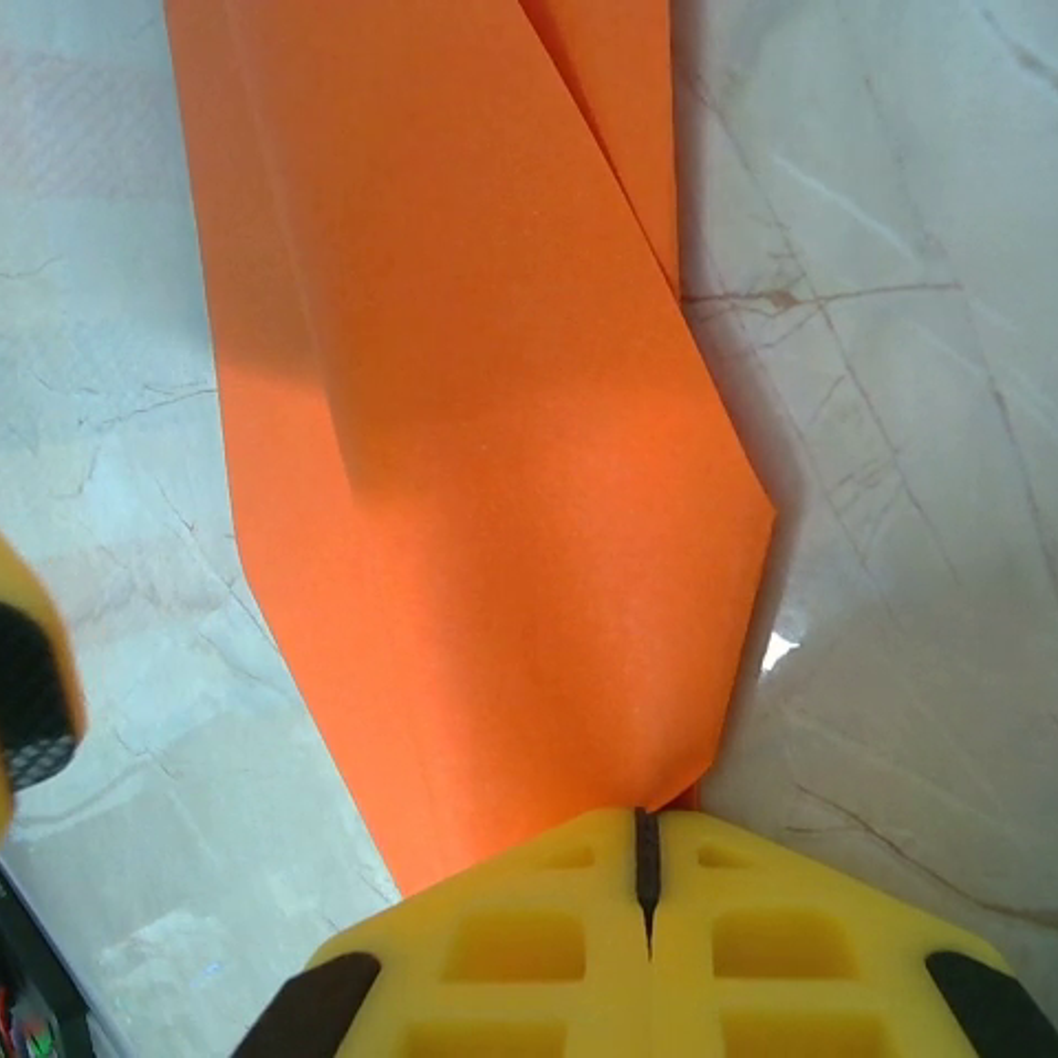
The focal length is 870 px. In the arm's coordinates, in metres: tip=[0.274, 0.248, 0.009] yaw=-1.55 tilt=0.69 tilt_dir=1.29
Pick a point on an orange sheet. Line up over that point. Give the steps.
Orange sheet: at (503, 512)
Where the gripper would land: (666, 846)
Offset right in the picture: about -0.016 m
Offset up in the picture: about 0.036 m
Picture right, in the arm's axes = (cos(yaw), sin(yaw)) = (cos(-1.55), sin(-1.55)) = (0.021, -1.000)
Picture up, in the arm's axes = (-sin(yaw), cos(yaw)) = (1.000, 0.021)
Move = offset right * picture right + offset up * picture up = -0.016 * (0.021, -1.000) + 0.036 * (1.000, 0.021) = (0.036, 0.017) m
Target = tip + move = (0.274, 0.248) + (0.036, 0.017) = (0.310, 0.265) m
Length of the move = sqrt(0.036^2 + 0.017^2) = 0.040 m
Lined up already (within 0.02 m)? 0.040 >= 0.02, so no
